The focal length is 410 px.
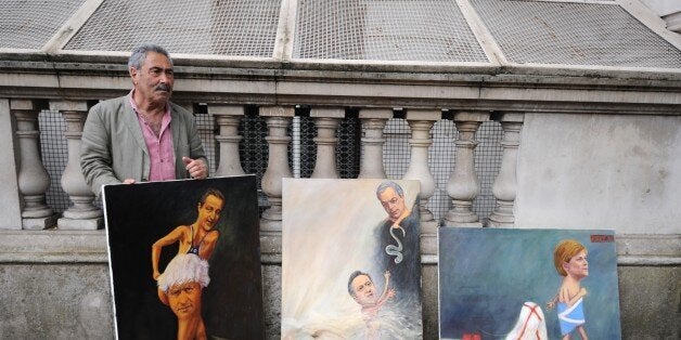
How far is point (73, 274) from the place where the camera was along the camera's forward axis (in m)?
2.53

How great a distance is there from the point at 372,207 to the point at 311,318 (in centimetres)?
78

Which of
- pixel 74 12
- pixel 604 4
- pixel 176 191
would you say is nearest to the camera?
pixel 176 191

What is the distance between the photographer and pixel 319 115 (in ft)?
8.32

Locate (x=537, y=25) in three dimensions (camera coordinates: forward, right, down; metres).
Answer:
(2.90, 1.39, -1.02)

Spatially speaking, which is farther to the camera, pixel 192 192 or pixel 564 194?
pixel 564 194

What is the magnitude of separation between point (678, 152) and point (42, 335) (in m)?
4.27

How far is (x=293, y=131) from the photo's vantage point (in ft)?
10.5

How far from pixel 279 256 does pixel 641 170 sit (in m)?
2.45

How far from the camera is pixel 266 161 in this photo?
3312 mm

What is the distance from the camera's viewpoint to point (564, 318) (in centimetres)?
263

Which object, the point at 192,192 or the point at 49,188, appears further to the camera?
the point at 49,188

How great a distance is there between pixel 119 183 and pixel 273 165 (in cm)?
87

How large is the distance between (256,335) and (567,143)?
232cm

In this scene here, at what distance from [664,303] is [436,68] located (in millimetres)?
2259

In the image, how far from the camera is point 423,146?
2639 millimetres

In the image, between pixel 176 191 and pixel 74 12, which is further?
pixel 74 12

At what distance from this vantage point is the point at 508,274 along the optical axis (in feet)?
8.68

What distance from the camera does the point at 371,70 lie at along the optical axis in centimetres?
240

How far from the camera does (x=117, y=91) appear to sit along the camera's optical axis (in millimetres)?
2412

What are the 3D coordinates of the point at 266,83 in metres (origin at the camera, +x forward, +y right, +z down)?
(2.41, -0.43, -0.50)

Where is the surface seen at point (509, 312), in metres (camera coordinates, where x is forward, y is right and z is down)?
(2.63, 1.08, 0.91)

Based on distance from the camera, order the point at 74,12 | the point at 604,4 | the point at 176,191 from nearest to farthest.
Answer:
the point at 176,191 → the point at 74,12 → the point at 604,4
